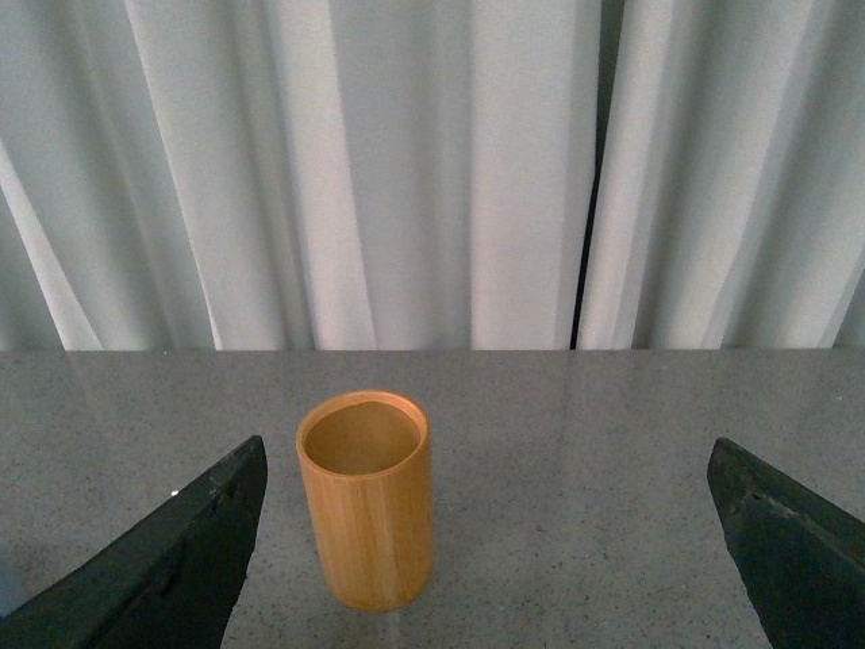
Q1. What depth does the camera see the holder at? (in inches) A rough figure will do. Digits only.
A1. 12

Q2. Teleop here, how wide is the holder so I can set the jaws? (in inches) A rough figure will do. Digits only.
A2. 3

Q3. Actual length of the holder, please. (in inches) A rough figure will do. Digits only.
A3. 6

